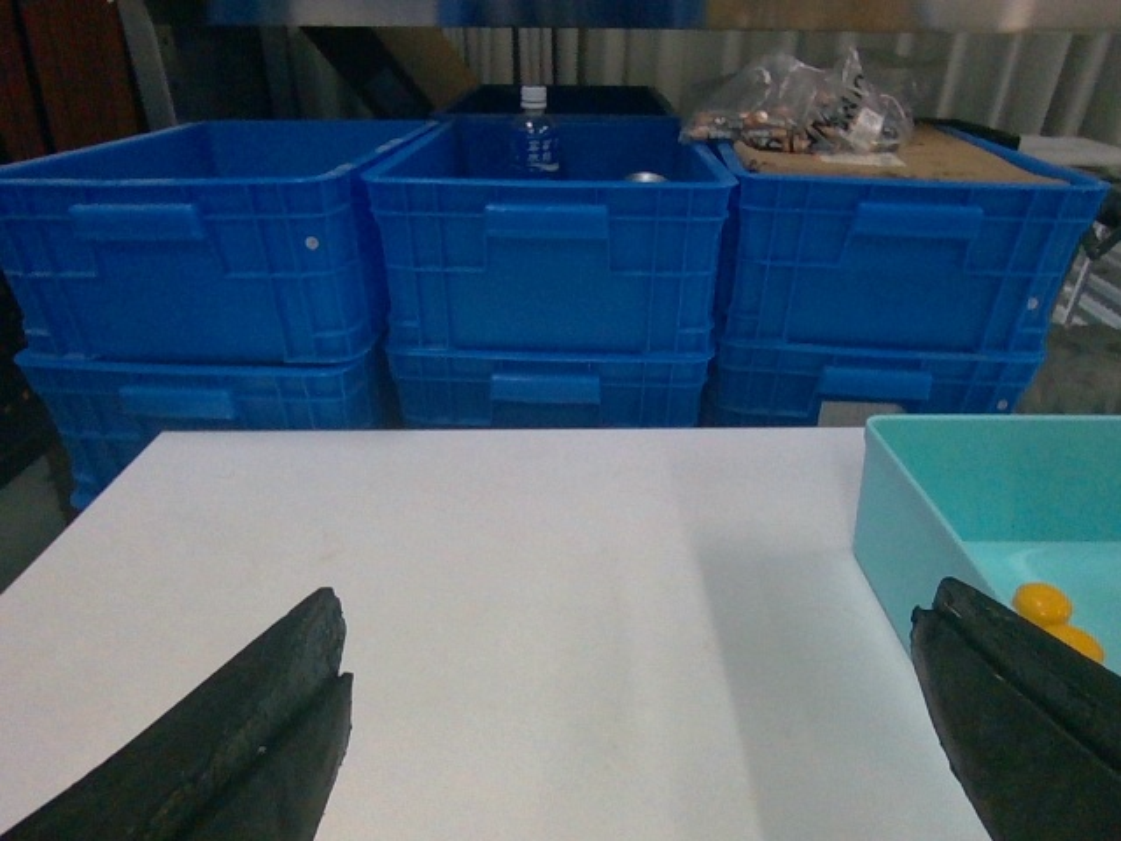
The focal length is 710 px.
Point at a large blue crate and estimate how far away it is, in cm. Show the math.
Pixel: (589, 261)
Opposite edges: (382, 236), (719, 236)
Size in the image = 719 - 382 = 337 px
Actual size ≈ 28.5 cm
Depth = focal length × actual size / size in the image = 710 × 28.5 / 337 = 60.0 cm
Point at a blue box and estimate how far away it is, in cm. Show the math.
Pixel: (445, 389)
Opposite edges: (397, 386), (700, 394)
Size in the image = √((700 - 397)² + (394 - 386)²) = 303 px
Actual size ≈ 28.8 cm
Depth = focal length × actual size / size in the image = 710 × 28.8 / 303 = 67.5 cm
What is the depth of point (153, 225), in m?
0.546
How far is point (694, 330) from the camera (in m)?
0.643
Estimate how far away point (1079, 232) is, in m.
0.616
